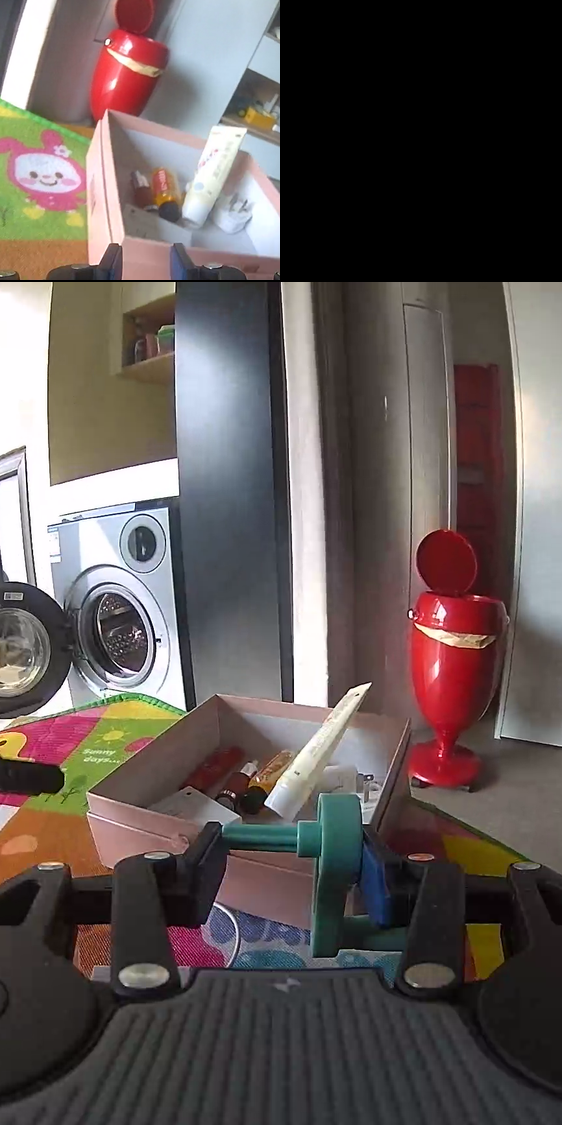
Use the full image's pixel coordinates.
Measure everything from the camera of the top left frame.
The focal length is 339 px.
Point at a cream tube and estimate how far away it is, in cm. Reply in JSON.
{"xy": [212, 174], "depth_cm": 34.3}
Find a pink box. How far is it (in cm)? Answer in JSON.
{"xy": [143, 274], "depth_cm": 22.5}
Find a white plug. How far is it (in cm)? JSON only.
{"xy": [233, 216], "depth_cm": 36.8}
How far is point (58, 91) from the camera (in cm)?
137.4
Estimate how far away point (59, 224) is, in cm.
28.9
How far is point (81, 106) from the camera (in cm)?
143.3
